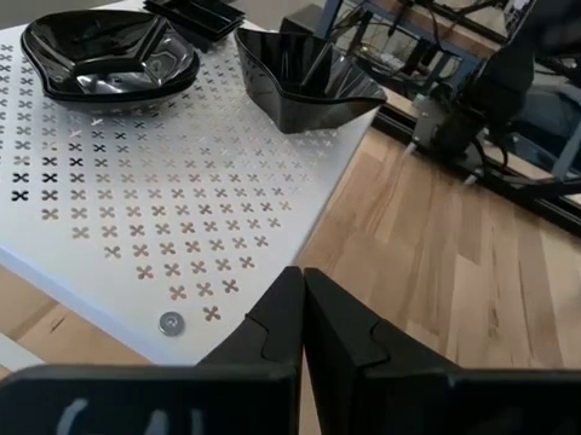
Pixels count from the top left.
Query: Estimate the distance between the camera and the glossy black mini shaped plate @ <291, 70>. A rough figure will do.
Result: Looks like 30 cm.
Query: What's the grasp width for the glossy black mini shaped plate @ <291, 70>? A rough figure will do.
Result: 10 cm or so.
